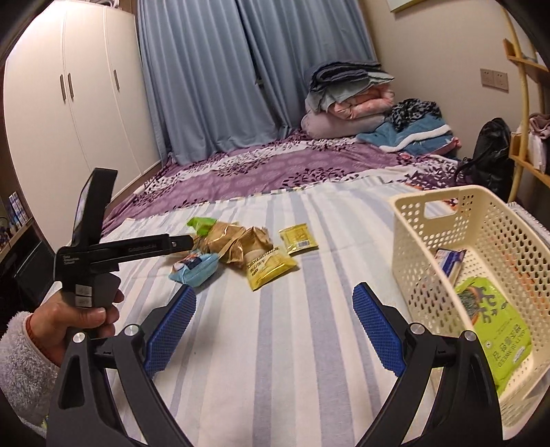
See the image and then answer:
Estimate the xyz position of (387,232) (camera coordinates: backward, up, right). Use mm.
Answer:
(-330, -11, 197)

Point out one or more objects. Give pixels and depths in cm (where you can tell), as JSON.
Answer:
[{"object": "blue-white bar", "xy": [450, 258], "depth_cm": 20.5}, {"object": "cream basket", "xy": [481, 220]}, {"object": "shelf", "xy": [526, 144]}, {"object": "wardrobe", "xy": [69, 103]}, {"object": "green seaweed packet", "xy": [492, 320]}, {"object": "black bag", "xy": [488, 158]}]

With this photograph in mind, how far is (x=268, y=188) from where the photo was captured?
0.826 metres

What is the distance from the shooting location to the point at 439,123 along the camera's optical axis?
0.809 meters

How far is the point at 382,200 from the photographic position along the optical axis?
17.26 inches

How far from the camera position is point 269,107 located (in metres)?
1.364

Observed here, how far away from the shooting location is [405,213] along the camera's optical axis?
0.234 m

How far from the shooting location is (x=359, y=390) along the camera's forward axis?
0.476 ft

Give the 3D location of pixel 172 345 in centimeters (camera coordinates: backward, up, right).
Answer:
(-7.8, -5.5, -4.7)

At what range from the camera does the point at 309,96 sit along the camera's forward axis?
1.318 m

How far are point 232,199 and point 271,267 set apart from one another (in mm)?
531

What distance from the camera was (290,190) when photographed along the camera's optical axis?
2.499 ft

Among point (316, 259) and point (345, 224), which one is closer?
point (316, 259)

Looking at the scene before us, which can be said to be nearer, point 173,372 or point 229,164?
point 173,372

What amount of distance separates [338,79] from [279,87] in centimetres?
48.1

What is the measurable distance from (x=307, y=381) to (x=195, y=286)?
21.6 centimetres

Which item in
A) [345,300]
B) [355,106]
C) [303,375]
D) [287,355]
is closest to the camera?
[303,375]

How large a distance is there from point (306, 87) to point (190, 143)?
1.003 metres
